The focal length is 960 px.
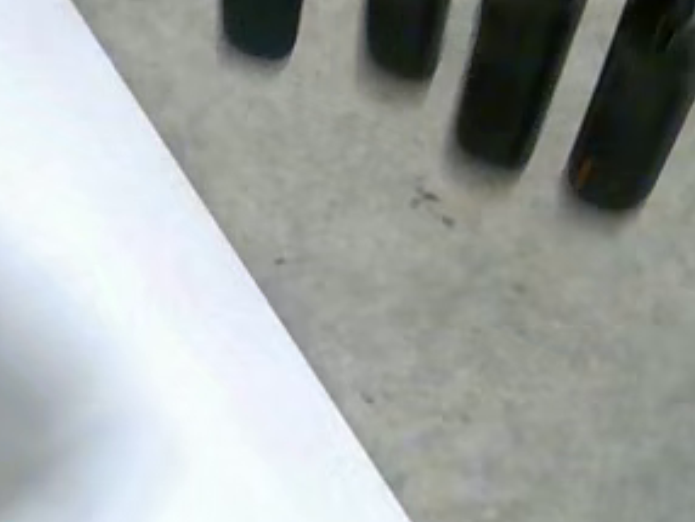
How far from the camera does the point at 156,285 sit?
1.306 ft

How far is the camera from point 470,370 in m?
0.56

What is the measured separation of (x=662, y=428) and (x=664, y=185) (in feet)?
0.45

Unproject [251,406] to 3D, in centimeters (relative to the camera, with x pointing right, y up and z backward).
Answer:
(-4.3, -6.5, -42.0)

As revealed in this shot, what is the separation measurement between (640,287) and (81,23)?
0.34 meters

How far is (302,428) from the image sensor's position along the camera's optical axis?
0.47 meters

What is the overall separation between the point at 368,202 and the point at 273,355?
10.6 centimetres

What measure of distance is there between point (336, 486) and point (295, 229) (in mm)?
156

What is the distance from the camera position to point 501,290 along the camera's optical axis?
550 millimetres

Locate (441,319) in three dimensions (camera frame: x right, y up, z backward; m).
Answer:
(0.052, -0.034, -0.555)

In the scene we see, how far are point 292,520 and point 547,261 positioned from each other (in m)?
0.24

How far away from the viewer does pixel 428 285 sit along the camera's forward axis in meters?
0.55

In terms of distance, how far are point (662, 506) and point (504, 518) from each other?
0.293ft

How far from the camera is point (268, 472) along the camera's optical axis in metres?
0.39

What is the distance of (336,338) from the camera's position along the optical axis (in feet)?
1.84

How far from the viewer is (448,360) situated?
0.56 metres

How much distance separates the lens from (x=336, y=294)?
0.56m

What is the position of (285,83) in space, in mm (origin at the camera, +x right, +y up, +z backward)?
(-35, 97, -539)
